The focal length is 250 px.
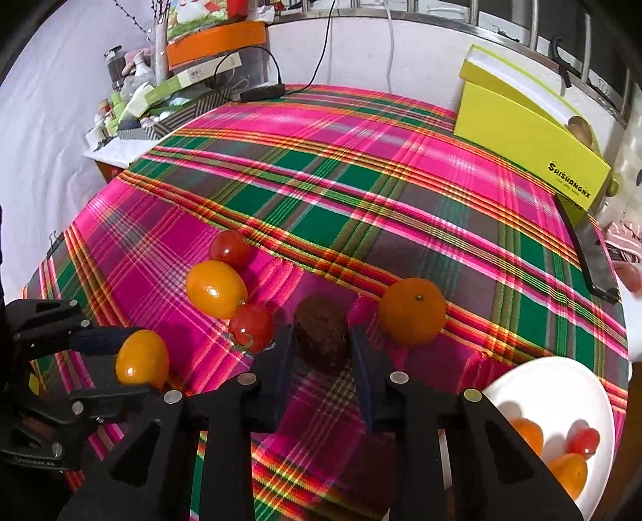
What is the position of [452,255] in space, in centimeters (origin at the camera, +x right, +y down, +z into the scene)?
(9.9, -1.0, 16.4)

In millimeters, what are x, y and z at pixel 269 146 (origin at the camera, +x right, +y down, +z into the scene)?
(-61, -151, 274)

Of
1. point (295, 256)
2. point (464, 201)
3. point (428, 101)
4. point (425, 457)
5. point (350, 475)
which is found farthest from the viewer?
point (428, 101)

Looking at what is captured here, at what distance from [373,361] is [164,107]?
2.200ft

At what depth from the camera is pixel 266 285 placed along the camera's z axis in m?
0.16

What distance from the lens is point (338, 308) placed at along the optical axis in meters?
0.13

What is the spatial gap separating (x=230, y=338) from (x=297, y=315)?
4.0 cm

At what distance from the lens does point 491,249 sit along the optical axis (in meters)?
0.17

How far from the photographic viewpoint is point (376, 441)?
100 mm

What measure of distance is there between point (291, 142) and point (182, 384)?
0.916ft

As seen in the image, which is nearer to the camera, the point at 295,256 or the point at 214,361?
the point at 214,361

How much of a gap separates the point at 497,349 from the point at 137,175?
46.5 centimetres

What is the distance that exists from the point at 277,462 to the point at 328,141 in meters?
0.31

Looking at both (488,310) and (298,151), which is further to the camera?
(298,151)

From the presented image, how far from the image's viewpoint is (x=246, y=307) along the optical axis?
12.7 centimetres

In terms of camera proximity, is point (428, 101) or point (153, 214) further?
point (428, 101)

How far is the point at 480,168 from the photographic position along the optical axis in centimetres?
23.9

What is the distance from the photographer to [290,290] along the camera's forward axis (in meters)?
0.15

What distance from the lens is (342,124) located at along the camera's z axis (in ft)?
1.01

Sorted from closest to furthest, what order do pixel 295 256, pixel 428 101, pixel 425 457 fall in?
pixel 425 457 → pixel 295 256 → pixel 428 101

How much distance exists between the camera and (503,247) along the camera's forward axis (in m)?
0.17

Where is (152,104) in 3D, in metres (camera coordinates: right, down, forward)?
(-0.436, -0.432, 0.425)

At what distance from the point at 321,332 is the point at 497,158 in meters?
0.35
